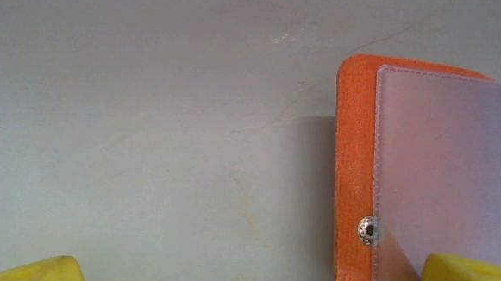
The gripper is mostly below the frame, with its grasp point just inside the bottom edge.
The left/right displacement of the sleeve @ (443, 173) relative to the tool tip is 0.059 m to the right.
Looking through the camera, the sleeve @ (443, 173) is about 0.102 m away.
